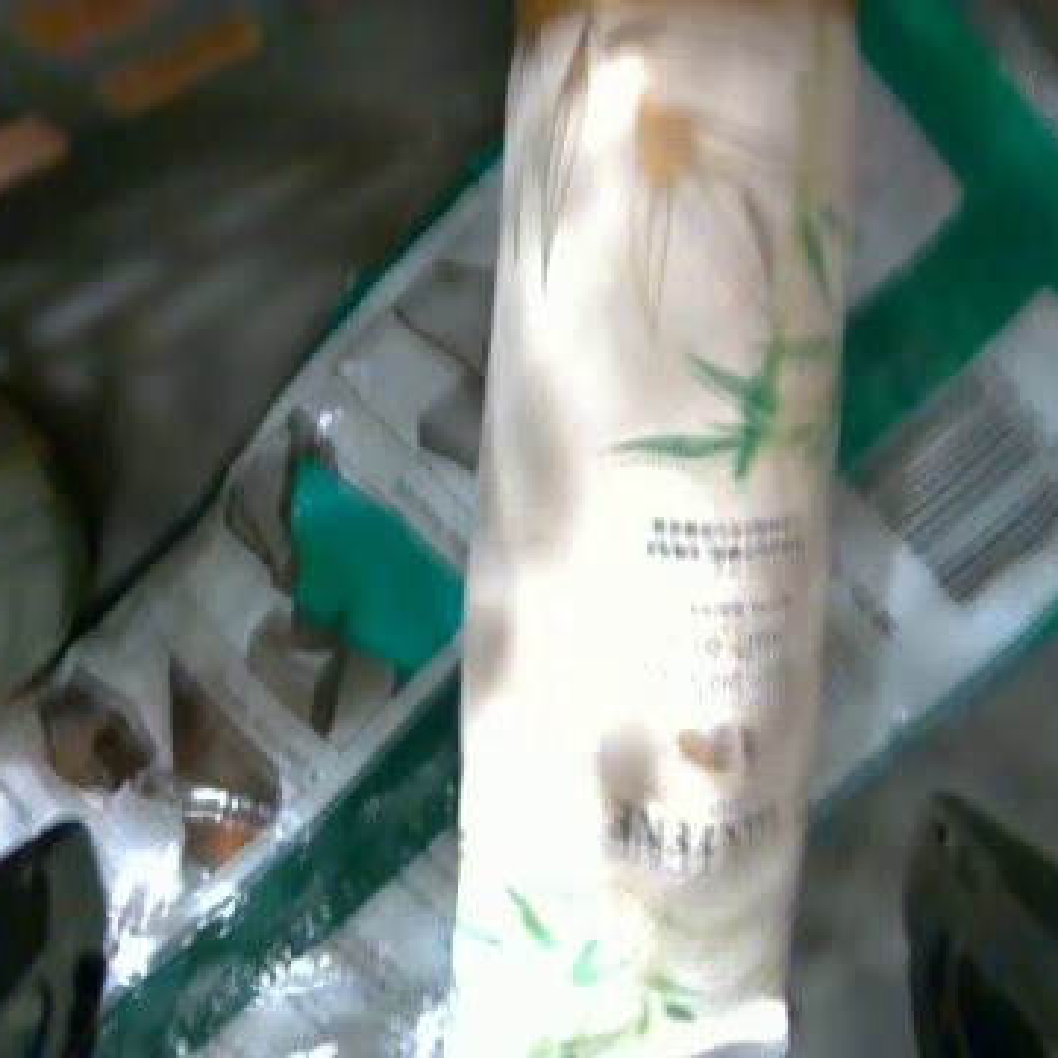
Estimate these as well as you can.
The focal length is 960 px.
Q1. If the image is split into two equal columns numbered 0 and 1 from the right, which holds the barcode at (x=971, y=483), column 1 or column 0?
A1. column 0

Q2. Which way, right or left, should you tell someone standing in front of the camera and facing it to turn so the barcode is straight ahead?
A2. left

